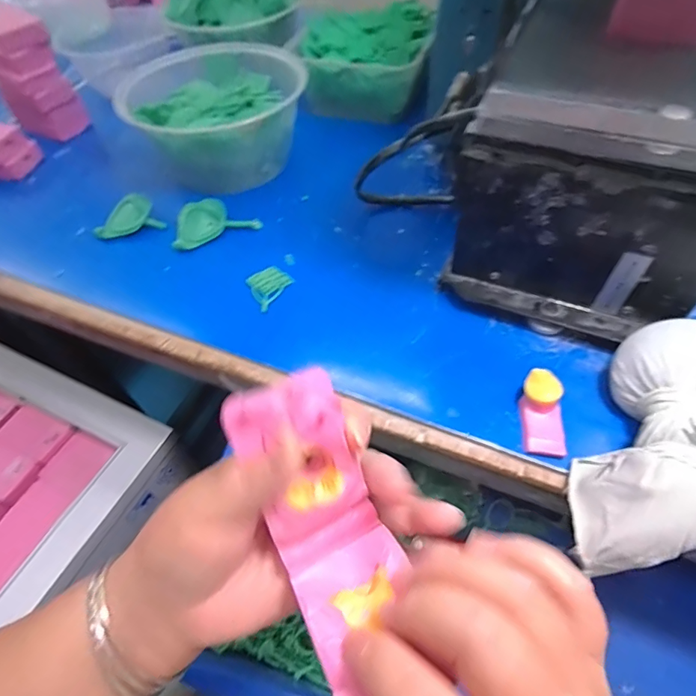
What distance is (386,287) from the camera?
35.0cm

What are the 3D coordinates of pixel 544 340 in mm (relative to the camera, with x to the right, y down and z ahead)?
(135, -5, 311)

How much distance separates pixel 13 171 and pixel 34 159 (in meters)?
0.030

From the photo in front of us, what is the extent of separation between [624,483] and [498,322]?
13.4cm

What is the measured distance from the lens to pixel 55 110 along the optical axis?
1.590 feet

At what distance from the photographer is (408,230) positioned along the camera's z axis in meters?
0.386

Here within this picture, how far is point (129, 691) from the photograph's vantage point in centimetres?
19.1

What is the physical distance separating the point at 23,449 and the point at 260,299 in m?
0.332

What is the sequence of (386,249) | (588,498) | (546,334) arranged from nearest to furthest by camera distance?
1. (588,498)
2. (546,334)
3. (386,249)

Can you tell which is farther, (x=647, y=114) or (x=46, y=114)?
(x=46, y=114)

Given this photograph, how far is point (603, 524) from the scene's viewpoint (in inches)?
8.87

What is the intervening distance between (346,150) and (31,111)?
32.8 centimetres

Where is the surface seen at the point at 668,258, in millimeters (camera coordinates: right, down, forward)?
(179, -50, 253)

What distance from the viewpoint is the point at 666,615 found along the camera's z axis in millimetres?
323

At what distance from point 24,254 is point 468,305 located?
1.289ft

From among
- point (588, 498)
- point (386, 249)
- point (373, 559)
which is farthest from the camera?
point (386, 249)

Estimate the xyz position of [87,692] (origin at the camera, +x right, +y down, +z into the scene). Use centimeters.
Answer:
(-10.9, 14.4, 19.0)

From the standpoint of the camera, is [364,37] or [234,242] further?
[364,37]

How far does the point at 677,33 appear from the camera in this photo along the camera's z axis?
22.5 centimetres

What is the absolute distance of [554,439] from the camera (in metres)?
0.262

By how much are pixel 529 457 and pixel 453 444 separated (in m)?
0.043

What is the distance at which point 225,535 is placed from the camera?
17.4cm

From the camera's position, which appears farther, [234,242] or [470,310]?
[234,242]
